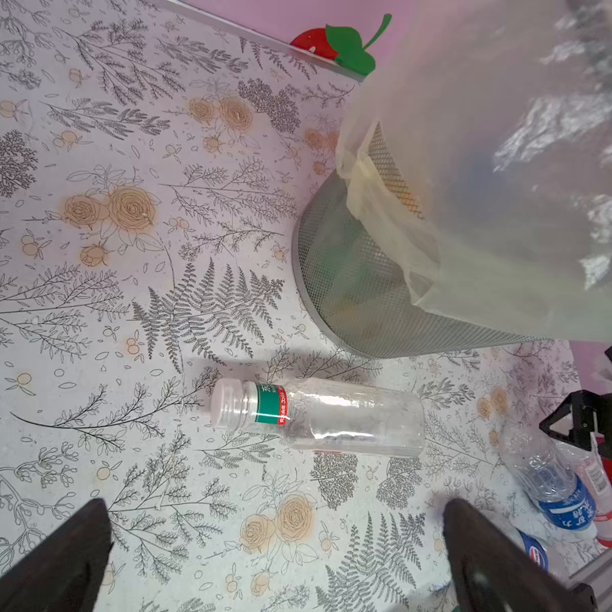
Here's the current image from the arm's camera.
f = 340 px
**Which one is closer to the lens, the white-capped bottle at pixel (326, 415) or the blue-capped bottle at pixel (547, 479), in this image?**
Closer: the white-capped bottle

**What is the distance between the blue-capped bottle at pixel (547, 479) and the white-capped bottle at pixel (326, 415), measured point to point (cm)?**
Looks like 33.3cm.

**I'm curious how wide the blue-capped bottle at pixel (547, 479) is. (Unit: cm)**
About 5.9cm, judging by the image.

